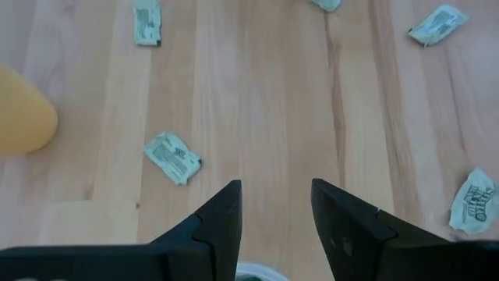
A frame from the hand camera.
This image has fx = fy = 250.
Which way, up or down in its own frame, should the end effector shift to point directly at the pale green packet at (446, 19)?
It's up.
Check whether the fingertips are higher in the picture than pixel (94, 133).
No.
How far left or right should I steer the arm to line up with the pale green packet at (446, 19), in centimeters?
About 19.0 centimeters right, I think.
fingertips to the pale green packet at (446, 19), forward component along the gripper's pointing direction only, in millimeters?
Something like 190 millimeters.
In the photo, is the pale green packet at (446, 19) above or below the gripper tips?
The pale green packet at (446, 19) appears above the gripper tips in the photo.
